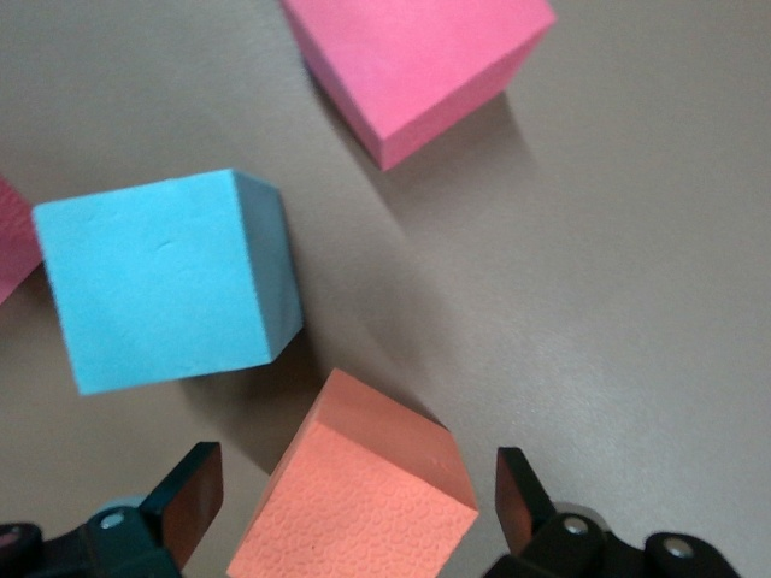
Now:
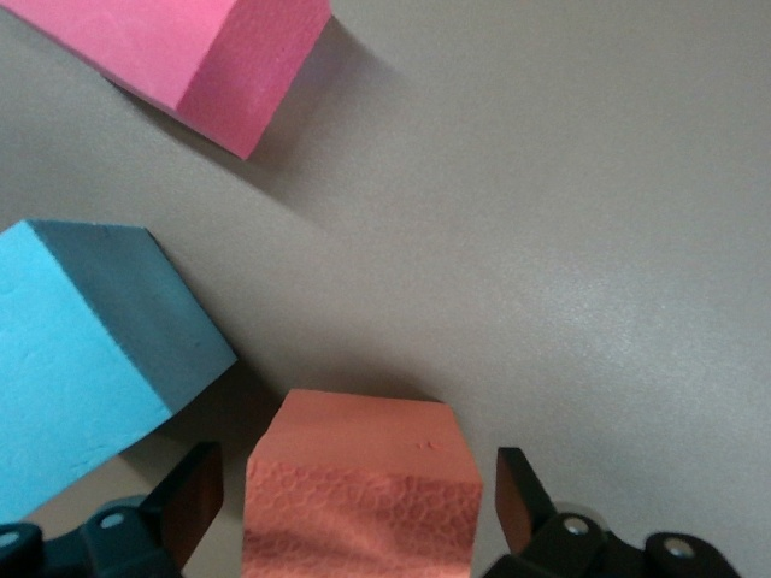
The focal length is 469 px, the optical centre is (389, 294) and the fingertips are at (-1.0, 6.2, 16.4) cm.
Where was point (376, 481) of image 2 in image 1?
[402, 477]
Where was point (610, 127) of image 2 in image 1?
[677, 274]
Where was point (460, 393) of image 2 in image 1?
[465, 428]
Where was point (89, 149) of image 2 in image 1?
[261, 107]
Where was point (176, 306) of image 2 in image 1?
[282, 267]
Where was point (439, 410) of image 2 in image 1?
[447, 436]
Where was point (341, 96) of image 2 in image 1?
[480, 156]
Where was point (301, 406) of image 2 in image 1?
[344, 386]
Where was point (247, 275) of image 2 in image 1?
[341, 262]
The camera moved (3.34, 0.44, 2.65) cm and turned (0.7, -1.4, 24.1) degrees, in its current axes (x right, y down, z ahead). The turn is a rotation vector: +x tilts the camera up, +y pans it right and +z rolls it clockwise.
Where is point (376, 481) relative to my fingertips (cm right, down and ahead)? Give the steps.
In image 1: (402, 477)
Lens distortion: small
Corrected for the turn = (402, 477) rotated by (-0.7, 1.4, -24.1) degrees = (489, 460)
Disparity in x = 489 - 376 = 113 px
Pixels from centre = 489 - 389 = 100 px
Depth = (focal length * move right - pixels from centre * move ahead) / disparity = (469 * 3.34 - 100 * 2.65) / 113 = (1566.46 - 265) / 113 = 1301.46 / 113 = 11.5 cm
Right of the camera = (x - centre x) * depth / focal length = (376 - 389) * 11.5 / 469 = -0.3 cm
Down from the camera = (y - centre y) * depth / focal length = (481 - 294) * 11.5 / 469 = 4.6 cm
From the fingertips = (right, down, depth) - fingertips = (-0.3, 4.6, 11.5) - (-1.0, 6.2, 16.4) = (0.7, -1.6, -4.9) cm
Between the fingers? no
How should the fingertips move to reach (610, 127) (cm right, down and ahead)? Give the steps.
In image 1: (677, 274)
Lens distortion: small
Corrected for the turn = (677, 274) rotated by (-0.7, 1.4, -24.1) degrees = (659, 160)
Disparity in x = 659 - 610 = 49 px
Pixels from centre = 659 - 389 = 270 px
Depth = (focal length * move right - pixels from centre * move ahead) / disparity = (469 * 3.34 - 270 * 2.65) / 49 = (1566.46 - 715.5) / 49 = 850.96 / 49 = 17.4 cm
Right of the camera = (x - centre x) * depth / focal length = (610 - 389) * 17.4 / 469 = 8.2 cm
Down from the camera = (y - centre y) * depth / focal length = (127 - 294) * 17.4 / 469 = -6.2 cm
From the fingertips = (right, down, depth) - fingertips = (8.2, -6.2, 17.4) - (-1.0, 6.2, 16.4) = (9.2, -12.4, 1.0) cm
Between the fingers? no
